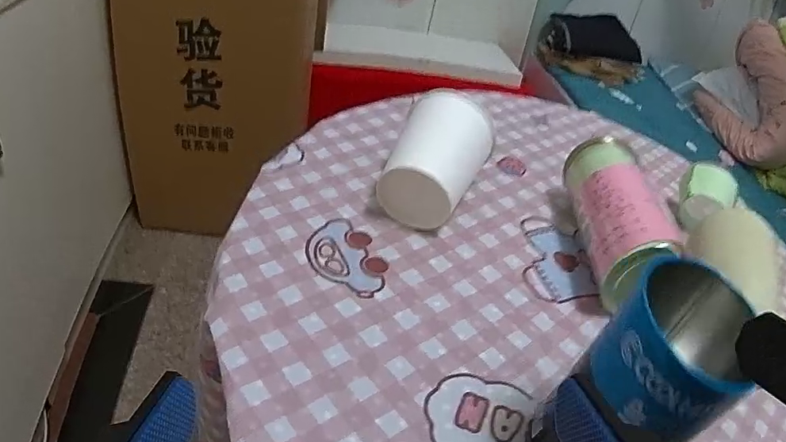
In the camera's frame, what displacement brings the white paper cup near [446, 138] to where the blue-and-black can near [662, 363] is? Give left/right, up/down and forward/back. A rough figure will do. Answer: right: 5 cm; down: 11 cm; back: 19 cm
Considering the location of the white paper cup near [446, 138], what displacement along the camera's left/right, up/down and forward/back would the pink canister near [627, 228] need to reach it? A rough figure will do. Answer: left: 11 cm; up: 6 cm; forward: 5 cm
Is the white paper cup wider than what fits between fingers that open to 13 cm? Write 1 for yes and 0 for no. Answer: 0
